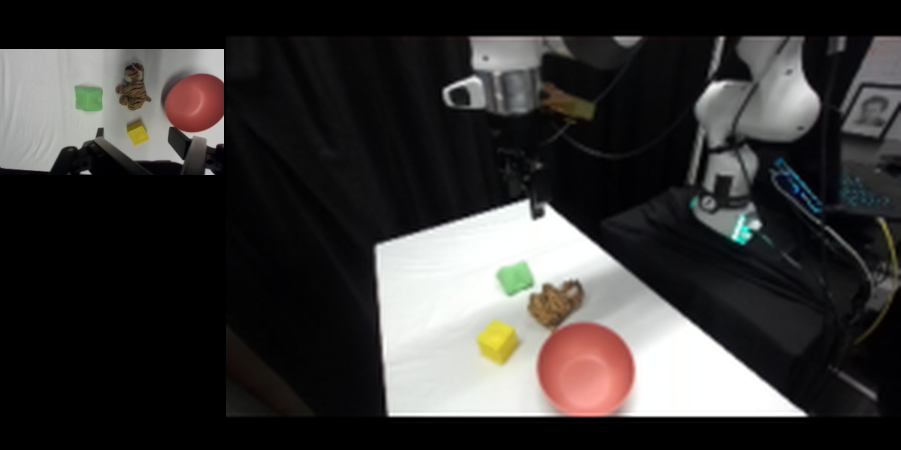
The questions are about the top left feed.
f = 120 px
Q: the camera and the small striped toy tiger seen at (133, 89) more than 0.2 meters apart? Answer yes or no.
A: yes
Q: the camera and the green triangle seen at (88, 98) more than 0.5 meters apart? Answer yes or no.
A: no
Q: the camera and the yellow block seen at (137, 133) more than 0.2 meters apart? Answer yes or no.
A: yes
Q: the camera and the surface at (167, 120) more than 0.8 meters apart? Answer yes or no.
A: no
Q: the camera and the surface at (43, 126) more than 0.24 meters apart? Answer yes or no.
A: yes
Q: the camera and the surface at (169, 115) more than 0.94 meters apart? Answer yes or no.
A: no
